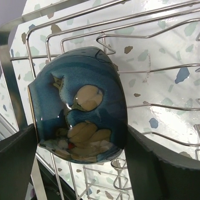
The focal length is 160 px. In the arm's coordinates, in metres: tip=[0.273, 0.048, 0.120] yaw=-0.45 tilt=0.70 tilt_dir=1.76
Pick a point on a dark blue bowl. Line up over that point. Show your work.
Dark blue bowl: pixel (79, 108)
Going straight down, the gripper lands at: (80, 128)
Error right in the image ≈ 0.013 m
Error up in the image ≈ 0.028 m
Image right, in the arm's axes = (cos(yaw), sin(yaw)) = (cos(-0.45), sin(-0.45)) = (0.900, -0.435)
Image up, in the arm's axes = (-sin(yaw), cos(yaw)) = (0.435, 0.900)
Move = error right · image right + error up · image up = 0.013 · (0.900, -0.435) + 0.028 · (0.435, 0.900) = (0.024, 0.020) m
Goal = tip + move = (0.273, 0.048) + (0.024, 0.020) = (0.297, 0.068) m
Length of the move = √(0.024² + 0.020²) = 0.031 m
Lined up before moving (within 0.02 m)? 0.031 ≥ 0.02, so no
